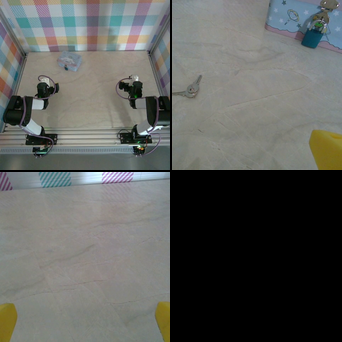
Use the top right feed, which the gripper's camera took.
camera view, up or down, to get the fingers pointed at the pale blue cartoon-printed box @ <286, 16> Answer: up
How should I move — left/right, up/down — so the gripper aims at the small dark-blue padlock @ <312, 36>? Roughly is fine. Answer: right 4 in, then up 2 in
Does the hand's line of travel pass the key @ <189, 90> at a distance of 2 in or less? Answer yes or no. Answer: no
depth of the small dark-blue padlock @ <312, 36>
Roughly is fine. Answer: about 8 in
How far should you strafe to line up with the pale blue cartoon-printed box @ <286, 16>? Roughly is fine. Answer: right 3 in
Still short of the key @ <189, 90> after the jaws advance 6.7 in straight ahead? Answer yes or no. Answer: no
How far forward is the pale blue cartoon-printed box @ <286, 16>, measured from the fingertips along where the gripper points? Roughly is fine. Answer: about 7 in
